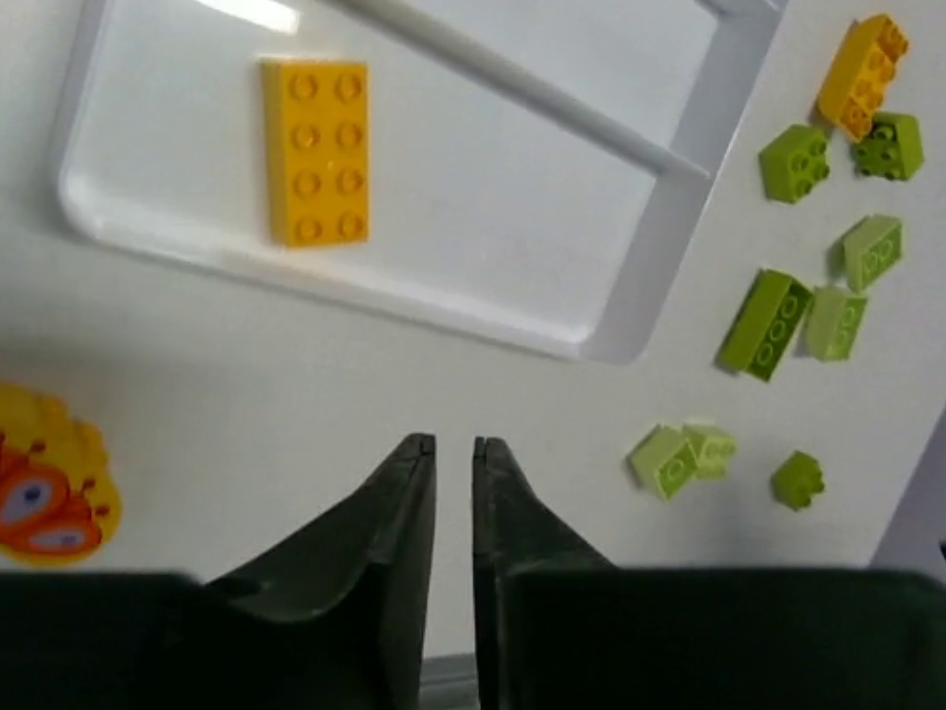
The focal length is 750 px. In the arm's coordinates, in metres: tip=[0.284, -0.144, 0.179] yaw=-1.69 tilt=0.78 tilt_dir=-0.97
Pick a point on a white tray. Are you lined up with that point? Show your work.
White tray: pixel (565, 54)
Where the gripper would land if lowered straight down: (200, 272)
Offset right in the image ≈ 0.163 m
Offset up in the image ≈ 0.073 m
Image right, in the arm's axes = (cos(yaw), sin(yaw)) = (cos(-1.69), sin(-1.69)) = (-0.119, -0.993)
Image up, in the arm's axes = (-sin(yaw), cos(yaw)) = (0.993, -0.119)
Move = offset right * image right + offset up * image up = 0.163 * (-0.119, -0.993) + 0.073 * (0.993, -0.119) = (0.053, -0.171) m
Target = tip + move = (0.284, -0.144) + (0.053, -0.171) = (0.337, -0.315) m
Distance to move = sqrt(0.053^2 + (-0.171)^2) = 0.179 m
Lined up (within 0.02 m)? 0.179 >= 0.02, so no
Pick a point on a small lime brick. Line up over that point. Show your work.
Small lime brick: pixel (794, 165)
Where the gripper would land if lowered straight down: (200, 272)
Offset right in the image ≈ 0.317 m
Offset up in the image ≈ 0.016 m
Image right, in the arm's axes = (cos(yaw), sin(yaw)) = (cos(-1.69), sin(-1.69)) = (-0.119, -0.993)
Image up, in the arm's axes = (-sin(yaw), cos(yaw)) = (0.993, -0.119)
Move = offset right * image right + offset up * image up = 0.317 * (-0.119, -0.993) + 0.016 * (0.993, -0.119) = (-0.022, -0.317) m
Target = tip + move = (0.284, -0.144) + (-0.022, -0.317) = (0.262, -0.461) m
Distance to move = sqrt((-0.022)^2 + (-0.317)^2) = 0.318 m
Lined up already (within 0.02 m)? 0.318 >= 0.02, so no
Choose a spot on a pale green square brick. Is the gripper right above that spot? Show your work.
Pale green square brick: pixel (832, 327)
Where the gripper would land if lowered straight down: (200, 272)
Offset right in the image ≈ 0.390 m
Offset up in the image ≈ -0.094 m
Image right, in the arm's axes = (cos(yaw), sin(yaw)) = (cos(-1.69), sin(-1.69)) = (-0.119, -0.993)
Image up, in the arm's axes = (-sin(yaw), cos(yaw)) = (0.993, -0.119)
Move = offset right * image right + offset up * image up = 0.390 * (-0.119, -0.993) + (-0.094) * (0.993, -0.119) = (-0.140, -0.376) m
Target = tip + move = (0.284, -0.144) + (-0.140, -0.376) = (0.144, -0.520) m
Distance to move = sqrt((-0.140)^2 + (-0.376)^2) = 0.401 m
Lined up (within 0.02 m)? 0.401 >= 0.02, so no
